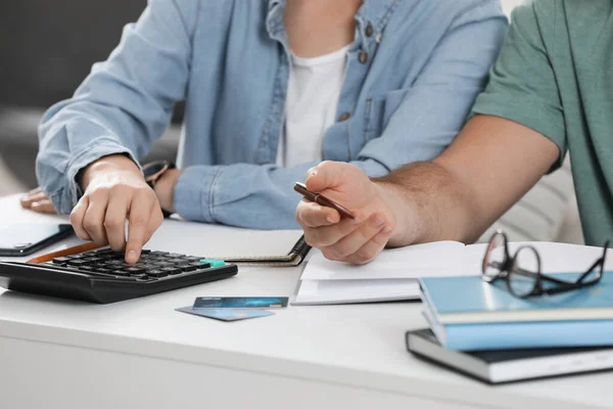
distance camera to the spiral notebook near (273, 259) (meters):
1.24
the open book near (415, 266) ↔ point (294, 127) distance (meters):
0.63
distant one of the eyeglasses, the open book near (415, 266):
open book
